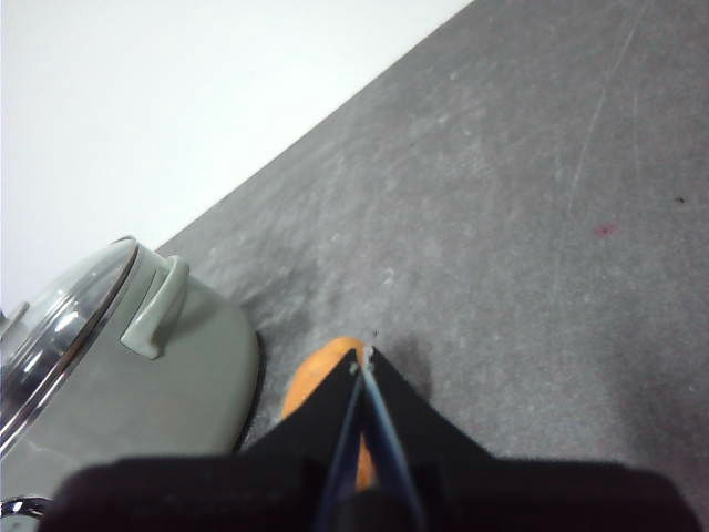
Distance between point (182, 313) and the potato located at (312, 372) please
In metres, please.
0.142 metres
What is the depth value of the potato located at (312, 372)? In metres, please.
0.250 metres
If you measured straight from point (295, 402) to point (651, 390) with a ruler, what would you get? In metres, please.
0.157 metres
Tell which is farther away: point (213, 72) or point (110, 300).
point (213, 72)
Work out how far point (643, 287) is from the camera's viewpoint. In metres, please.
0.233 metres
Is the separation between point (182, 313) and the camera under 0.27 metres?
no
Please compute the straight-line distance between point (472, 89) and point (213, 72). In metres, please.
0.453 metres
